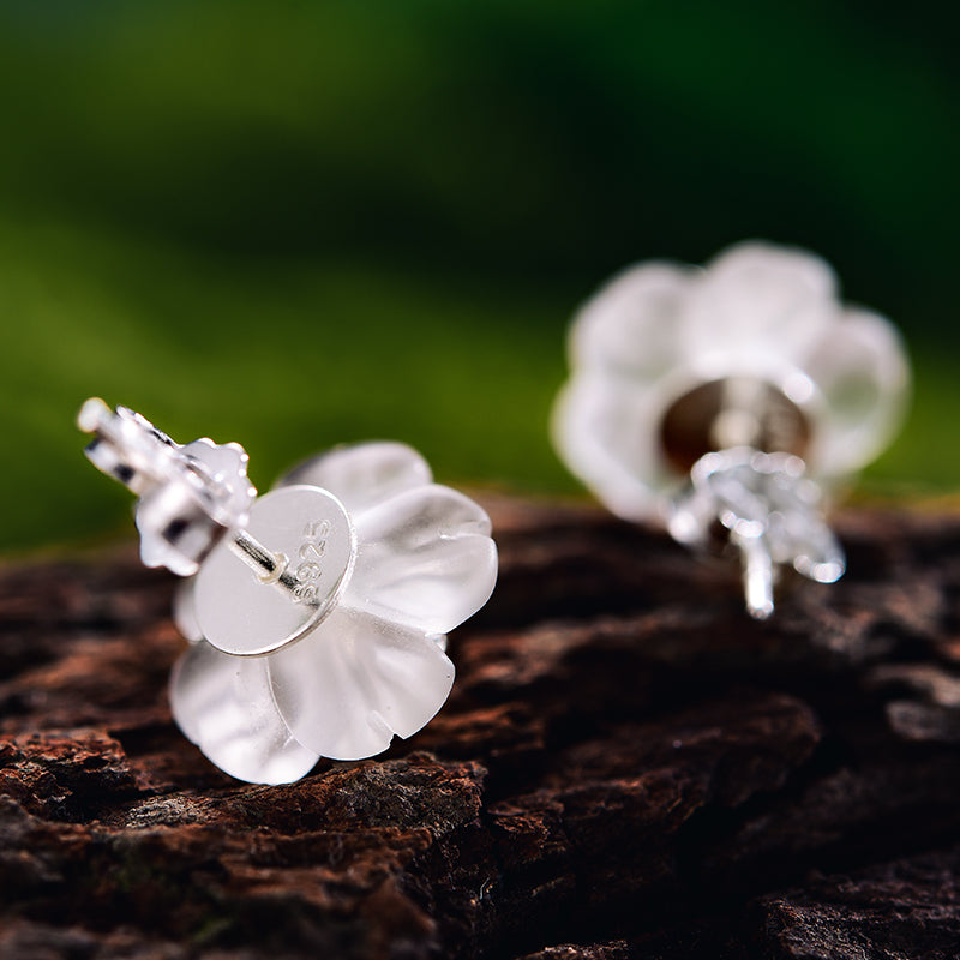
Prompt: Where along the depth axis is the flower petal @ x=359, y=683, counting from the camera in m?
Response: About 0.046 m.

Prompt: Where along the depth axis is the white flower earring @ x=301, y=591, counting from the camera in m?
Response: About 0.046 m.

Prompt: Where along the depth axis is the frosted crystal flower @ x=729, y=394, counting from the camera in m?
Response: About 0.064 m.

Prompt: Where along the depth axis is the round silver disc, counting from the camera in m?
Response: About 0.046 m.

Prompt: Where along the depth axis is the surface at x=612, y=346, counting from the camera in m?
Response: About 0.066 m.

